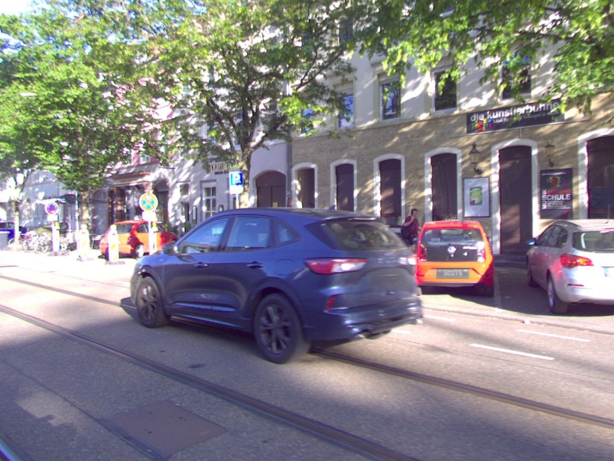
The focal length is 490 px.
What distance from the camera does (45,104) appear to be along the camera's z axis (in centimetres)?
2114

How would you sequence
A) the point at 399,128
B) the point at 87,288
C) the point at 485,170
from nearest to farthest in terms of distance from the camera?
the point at 87,288, the point at 485,170, the point at 399,128

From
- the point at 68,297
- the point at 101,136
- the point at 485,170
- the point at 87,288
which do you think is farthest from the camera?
the point at 101,136

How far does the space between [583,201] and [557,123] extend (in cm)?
229

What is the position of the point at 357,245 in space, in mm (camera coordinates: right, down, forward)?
(482, 140, 4567)

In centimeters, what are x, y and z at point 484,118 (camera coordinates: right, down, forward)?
(562, -344, 1485)

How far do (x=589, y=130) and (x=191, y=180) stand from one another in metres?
19.7

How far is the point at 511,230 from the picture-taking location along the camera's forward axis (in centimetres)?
1446

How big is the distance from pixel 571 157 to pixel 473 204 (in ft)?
10.5

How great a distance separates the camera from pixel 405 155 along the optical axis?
1691 centimetres

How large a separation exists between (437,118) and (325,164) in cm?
526

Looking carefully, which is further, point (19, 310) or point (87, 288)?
point (87, 288)

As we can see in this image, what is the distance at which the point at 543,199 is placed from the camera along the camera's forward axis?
1359cm

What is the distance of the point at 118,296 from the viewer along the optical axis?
10926 mm

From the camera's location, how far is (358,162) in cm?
1837

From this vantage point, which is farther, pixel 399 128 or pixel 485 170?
pixel 399 128

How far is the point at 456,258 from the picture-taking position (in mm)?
4942

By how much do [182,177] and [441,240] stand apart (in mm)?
23778

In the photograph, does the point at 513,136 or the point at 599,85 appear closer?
the point at 599,85

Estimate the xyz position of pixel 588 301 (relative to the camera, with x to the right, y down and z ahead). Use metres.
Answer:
(4.17, 1.03, 6.97)

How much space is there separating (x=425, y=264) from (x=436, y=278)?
0.28m

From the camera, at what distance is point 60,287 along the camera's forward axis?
12.8 meters

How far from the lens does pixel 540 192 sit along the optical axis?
13627mm
